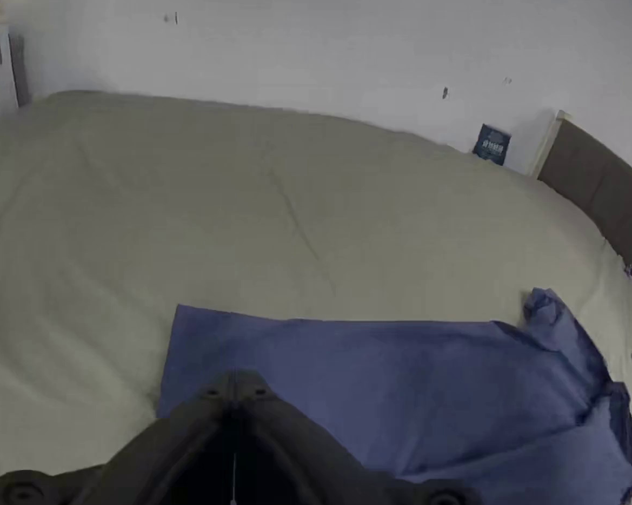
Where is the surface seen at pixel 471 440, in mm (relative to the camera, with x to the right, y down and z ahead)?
(153, 167, 230)

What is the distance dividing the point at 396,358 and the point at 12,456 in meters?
0.337

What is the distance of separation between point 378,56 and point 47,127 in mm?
1009

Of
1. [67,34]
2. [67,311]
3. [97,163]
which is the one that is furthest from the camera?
[67,34]

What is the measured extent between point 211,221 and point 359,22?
2.884 ft

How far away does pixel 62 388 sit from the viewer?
16.9cm

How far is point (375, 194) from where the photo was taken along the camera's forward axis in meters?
0.546

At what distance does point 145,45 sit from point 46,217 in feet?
2.669

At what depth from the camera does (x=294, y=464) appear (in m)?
0.063

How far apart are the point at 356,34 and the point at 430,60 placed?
11.14 inches

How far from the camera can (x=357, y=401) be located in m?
0.235

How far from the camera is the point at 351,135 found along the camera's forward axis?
0.823 m

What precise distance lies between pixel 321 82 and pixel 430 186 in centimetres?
54.2

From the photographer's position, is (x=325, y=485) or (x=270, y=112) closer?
(x=325, y=485)

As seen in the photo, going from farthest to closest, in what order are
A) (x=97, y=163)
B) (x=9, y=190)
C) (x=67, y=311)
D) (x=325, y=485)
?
1. (x=97, y=163)
2. (x=9, y=190)
3. (x=67, y=311)
4. (x=325, y=485)

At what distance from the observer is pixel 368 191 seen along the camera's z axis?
1.807 ft

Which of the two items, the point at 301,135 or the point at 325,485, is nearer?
the point at 325,485

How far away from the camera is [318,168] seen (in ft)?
1.879

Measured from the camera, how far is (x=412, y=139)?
99.5cm

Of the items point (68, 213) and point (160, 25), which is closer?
point (68, 213)

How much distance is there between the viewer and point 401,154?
2.598 feet

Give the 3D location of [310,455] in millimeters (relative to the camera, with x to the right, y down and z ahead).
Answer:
(1, 49, 65)

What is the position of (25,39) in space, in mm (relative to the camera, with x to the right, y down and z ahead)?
(-1015, -826, 576)
